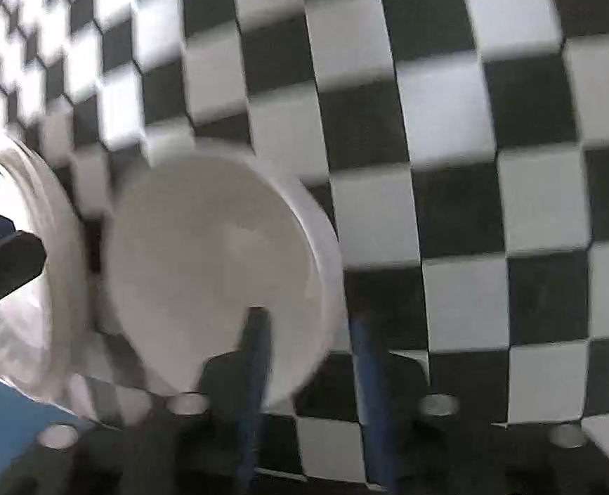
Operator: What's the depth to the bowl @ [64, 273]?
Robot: 24.2 cm.
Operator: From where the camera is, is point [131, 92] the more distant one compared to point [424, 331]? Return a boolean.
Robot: True
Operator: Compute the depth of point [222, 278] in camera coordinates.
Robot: 21.2 cm.
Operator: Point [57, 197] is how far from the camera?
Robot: 24.7 cm.
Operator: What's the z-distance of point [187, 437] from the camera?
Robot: 7.1 cm.
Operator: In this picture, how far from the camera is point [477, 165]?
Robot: 15.6 cm.
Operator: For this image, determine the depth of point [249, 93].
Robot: 18.8 cm.
